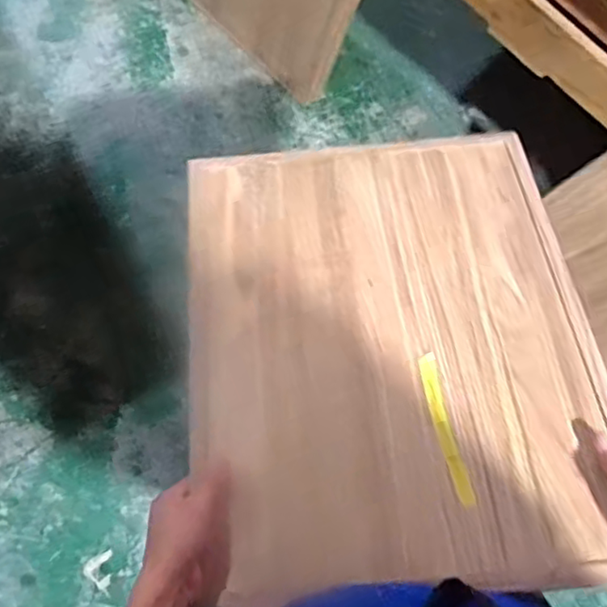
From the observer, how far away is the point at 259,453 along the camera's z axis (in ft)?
2.018

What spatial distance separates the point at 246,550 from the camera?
57.3 centimetres

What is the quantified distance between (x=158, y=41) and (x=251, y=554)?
1432 millimetres

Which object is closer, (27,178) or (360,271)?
(360,271)

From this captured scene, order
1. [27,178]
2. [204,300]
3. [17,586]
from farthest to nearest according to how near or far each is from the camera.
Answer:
[27,178]
[17,586]
[204,300]

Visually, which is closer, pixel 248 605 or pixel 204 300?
pixel 248 605

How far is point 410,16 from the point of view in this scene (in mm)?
1913

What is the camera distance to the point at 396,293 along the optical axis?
72.3 cm

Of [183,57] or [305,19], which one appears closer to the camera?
[305,19]

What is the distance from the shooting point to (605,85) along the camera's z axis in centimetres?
112.3

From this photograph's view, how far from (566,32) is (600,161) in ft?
1.003

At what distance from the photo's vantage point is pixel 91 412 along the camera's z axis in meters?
1.416

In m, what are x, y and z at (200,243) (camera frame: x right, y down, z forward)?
(-0.128, -0.073, 0.738)

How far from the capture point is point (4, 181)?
4.905ft

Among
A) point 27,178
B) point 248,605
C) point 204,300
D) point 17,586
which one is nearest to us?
point 248,605

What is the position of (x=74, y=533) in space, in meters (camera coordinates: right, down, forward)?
(-0.525, 0.523, 1.374)

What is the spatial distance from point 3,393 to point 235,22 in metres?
1.082

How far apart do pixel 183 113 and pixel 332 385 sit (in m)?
1.169

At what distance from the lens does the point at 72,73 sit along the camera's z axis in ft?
5.137

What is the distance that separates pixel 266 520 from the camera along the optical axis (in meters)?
0.589

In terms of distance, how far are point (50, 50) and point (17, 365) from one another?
2.720 ft

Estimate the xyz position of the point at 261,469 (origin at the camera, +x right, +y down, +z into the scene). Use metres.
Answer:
(-0.044, 0.163, 0.608)

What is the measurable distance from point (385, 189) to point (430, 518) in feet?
1.324
